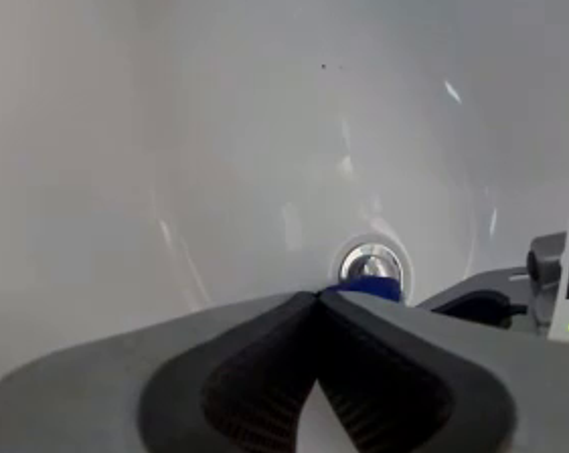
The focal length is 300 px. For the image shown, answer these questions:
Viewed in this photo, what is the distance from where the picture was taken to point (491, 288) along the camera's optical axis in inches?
6.96

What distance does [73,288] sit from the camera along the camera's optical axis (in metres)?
0.24

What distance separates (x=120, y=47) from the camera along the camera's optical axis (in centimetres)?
26.1

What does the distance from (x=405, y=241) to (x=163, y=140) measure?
0.841 ft

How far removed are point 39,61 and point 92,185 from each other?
149 mm

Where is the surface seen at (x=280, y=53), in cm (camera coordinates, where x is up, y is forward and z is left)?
(18.7, 29.7, 0.7)

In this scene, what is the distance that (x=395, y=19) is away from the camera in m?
0.33

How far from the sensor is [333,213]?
0.958ft

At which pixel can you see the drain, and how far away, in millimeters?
[369,267], 294 millimeters

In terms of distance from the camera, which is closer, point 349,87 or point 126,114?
point 126,114

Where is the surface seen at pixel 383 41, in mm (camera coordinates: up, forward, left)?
(230, 322, -124)

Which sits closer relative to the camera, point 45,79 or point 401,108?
point 45,79

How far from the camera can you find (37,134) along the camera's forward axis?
0.24m

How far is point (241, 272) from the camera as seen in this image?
27.1 centimetres

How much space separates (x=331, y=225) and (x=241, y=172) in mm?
97

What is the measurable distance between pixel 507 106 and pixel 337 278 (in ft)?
0.89

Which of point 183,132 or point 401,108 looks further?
point 401,108

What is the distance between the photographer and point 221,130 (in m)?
0.28
